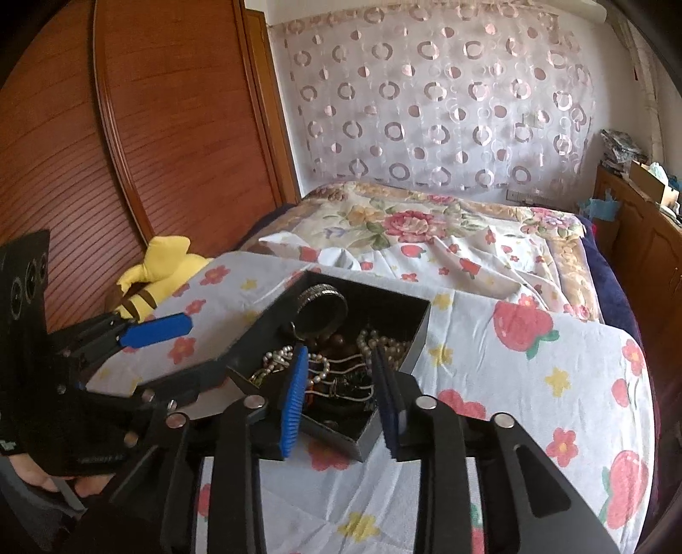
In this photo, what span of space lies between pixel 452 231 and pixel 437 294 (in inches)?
28.56

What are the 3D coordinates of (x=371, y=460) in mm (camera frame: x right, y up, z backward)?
(23, -128, -163)

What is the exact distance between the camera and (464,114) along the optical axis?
4.415 feet

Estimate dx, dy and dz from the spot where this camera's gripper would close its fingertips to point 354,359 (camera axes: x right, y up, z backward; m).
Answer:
(0.011, -0.025, -0.089)

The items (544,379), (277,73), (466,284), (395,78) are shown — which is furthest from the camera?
(277,73)

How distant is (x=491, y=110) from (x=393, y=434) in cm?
196.0

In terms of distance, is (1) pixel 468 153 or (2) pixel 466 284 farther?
(1) pixel 468 153

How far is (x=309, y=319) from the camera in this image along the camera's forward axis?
0.269 metres

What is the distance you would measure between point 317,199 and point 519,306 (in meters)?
1.135

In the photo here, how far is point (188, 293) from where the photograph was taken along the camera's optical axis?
0.372 m

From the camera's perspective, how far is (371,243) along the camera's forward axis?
906 mm

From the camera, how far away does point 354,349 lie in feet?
0.739

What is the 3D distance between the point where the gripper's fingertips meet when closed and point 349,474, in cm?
10.4

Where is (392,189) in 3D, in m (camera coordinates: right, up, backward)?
(0.268, 0.495, -1.251)

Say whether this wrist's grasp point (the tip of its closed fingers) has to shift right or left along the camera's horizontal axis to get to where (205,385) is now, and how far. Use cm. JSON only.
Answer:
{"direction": "left", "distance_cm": 7.5}

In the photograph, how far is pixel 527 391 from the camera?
0.570 feet

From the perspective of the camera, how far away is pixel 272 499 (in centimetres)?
14.4

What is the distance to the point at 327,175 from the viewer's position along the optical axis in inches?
82.22

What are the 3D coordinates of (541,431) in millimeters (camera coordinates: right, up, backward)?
(164, -118, -142)

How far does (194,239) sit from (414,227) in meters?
0.841

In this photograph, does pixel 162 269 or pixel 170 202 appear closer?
pixel 162 269

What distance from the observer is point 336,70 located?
1.451 metres

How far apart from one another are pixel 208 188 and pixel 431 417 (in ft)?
3.482

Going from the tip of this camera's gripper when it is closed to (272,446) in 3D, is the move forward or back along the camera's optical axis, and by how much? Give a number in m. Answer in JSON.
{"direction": "back", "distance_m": 0.066}

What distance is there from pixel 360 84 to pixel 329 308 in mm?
1928

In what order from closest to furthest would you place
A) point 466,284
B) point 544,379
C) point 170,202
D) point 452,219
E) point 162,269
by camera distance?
point 544,379 → point 162,269 → point 466,284 → point 170,202 → point 452,219

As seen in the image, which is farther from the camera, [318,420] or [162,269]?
[162,269]
